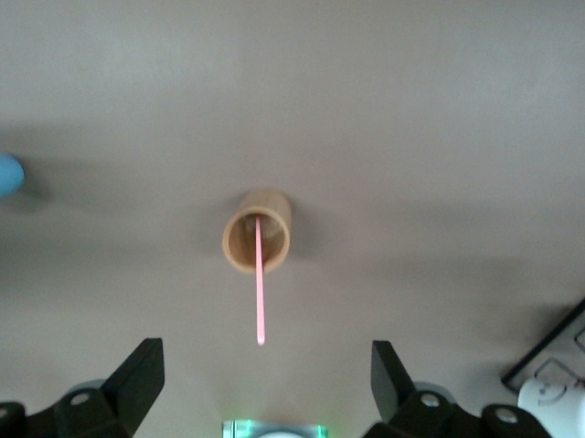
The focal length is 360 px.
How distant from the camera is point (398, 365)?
12.4 cm

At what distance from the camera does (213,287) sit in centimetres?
57.2

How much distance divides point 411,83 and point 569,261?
0.375 metres

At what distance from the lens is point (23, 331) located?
0.603m

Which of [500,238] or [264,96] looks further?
[500,238]

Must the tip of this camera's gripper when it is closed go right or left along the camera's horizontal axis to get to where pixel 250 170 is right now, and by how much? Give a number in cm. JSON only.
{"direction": "left", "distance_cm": 5.3}

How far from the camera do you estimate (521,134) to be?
495 millimetres

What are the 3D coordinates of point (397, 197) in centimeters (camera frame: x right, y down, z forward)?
(15.2, -3.4, 52.4)

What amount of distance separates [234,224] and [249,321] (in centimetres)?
22.0

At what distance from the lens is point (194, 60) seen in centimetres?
47.6

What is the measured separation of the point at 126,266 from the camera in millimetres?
565

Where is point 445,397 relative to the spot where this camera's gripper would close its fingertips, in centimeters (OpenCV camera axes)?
(5.7, -0.5, -5.7)

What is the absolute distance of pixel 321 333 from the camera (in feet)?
1.943

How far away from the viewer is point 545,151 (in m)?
0.501

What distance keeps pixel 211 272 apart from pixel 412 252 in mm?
318

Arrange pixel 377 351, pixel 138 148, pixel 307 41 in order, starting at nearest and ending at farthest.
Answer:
pixel 377 351, pixel 307 41, pixel 138 148

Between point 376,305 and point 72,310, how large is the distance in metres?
0.507

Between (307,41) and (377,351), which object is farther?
(307,41)

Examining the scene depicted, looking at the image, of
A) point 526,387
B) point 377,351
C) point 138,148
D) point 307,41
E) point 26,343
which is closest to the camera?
point 377,351

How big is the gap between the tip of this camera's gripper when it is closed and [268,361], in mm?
485

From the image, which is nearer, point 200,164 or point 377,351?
point 377,351

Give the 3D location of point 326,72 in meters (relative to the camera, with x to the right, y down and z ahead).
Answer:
(0.043, -0.201, 0.477)

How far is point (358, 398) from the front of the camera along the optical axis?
0.628m

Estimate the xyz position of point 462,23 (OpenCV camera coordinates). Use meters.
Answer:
(0.218, -0.258, 0.457)

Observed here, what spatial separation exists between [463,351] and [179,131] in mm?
580

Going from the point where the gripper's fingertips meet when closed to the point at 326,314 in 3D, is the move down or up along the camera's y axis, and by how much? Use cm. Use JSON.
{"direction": "down", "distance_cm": 9.5}

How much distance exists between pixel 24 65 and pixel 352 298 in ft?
1.915
